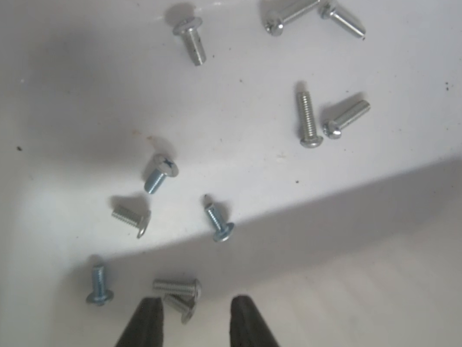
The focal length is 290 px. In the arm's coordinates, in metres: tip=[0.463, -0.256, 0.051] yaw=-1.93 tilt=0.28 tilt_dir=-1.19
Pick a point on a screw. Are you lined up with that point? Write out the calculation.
Screw: at (275, 18)
Going straight down, the gripper lands at: (185, 245)
Error right in the picture ~ 0.034 m
Error up in the picture ~ 0.088 m
Picture right, in the arm's axes = (cos(yaw), sin(yaw)) = (cos(-1.93), sin(-1.93)) = (-0.352, -0.936)
Picture up, in the arm's axes = (-sin(yaw), cos(yaw)) = (0.936, -0.352)
Move = error right * picture right + error up * picture up = 0.034 * (-0.352, -0.936) + 0.088 * (0.936, -0.352) = (0.070, -0.063) m
New position = tip + move = (0.463, -0.256) + (0.070, -0.063) = (0.533, -0.319) m
Length of the move = sqrt(0.070**2 + (-0.063)**2) = 0.094 m
Lined up (within 0.02 m)? 0.094 >= 0.02, so no
